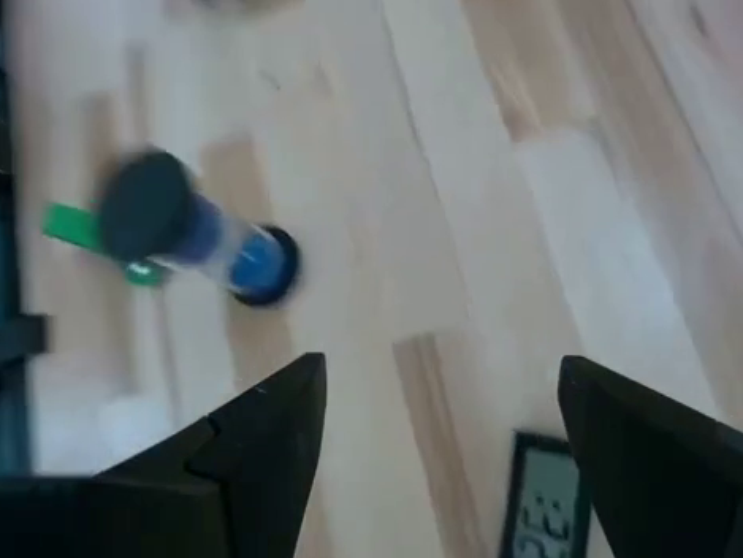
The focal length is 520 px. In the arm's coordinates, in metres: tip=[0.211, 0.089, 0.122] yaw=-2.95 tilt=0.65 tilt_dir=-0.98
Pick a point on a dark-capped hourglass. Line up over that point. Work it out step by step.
Dark-capped hourglass: at (189, 252)
Going straight down, the gripper lands at: (502, 394)
Offset right in the picture: about -0.115 m
Offset up in the picture: about 0.054 m
Picture right, in the arm's axes = (cos(yaw), sin(yaw)) = (cos(-2.95), sin(-2.95)) = (-0.982, -0.190)
Picture up, in the arm's axes = (-sin(yaw), cos(yaw)) = (0.190, -0.982)
Move = offset right * picture right + offset up * picture up = -0.115 * (-0.982, -0.190) + 0.054 * (0.190, -0.982) = (0.123, -0.031) m
New position = tip + move = (0.211, 0.089) + (0.123, -0.031) = (0.334, 0.058) m
Distance to move = sqrt(0.123^2 + (-0.031)^2) = 0.127 m
Already lined up (within 0.02 m)? 0.127 >= 0.02, so no
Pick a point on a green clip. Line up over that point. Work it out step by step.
Green clip: at (75, 227)
Going straight down, the gripper lands at: (502, 394)
Offset right in the picture: about -0.228 m
Offset up in the picture: about 0.091 m
Picture right, in the arm's axes = (cos(yaw), sin(yaw)) = (cos(-2.95), sin(-2.95)) = (-0.982, -0.190)
Picture up, in the arm's axes = (-sin(yaw), cos(yaw)) = (0.190, -0.982)
Move = offset right * picture right + offset up * picture up = -0.228 * (-0.982, -0.190) + 0.091 * (0.190, -0.982) = (0.241, -0.046) m
New position = tip + move = (0.211, 0.089) + (0.241, -0.046) = (0.452, 0.043) m
Distance to move = sqrt(0.241^2 + (-0.046)^2) = 0.245 m
Already lined up (within 0.02 m)? 0.245 >= 0.02, so no
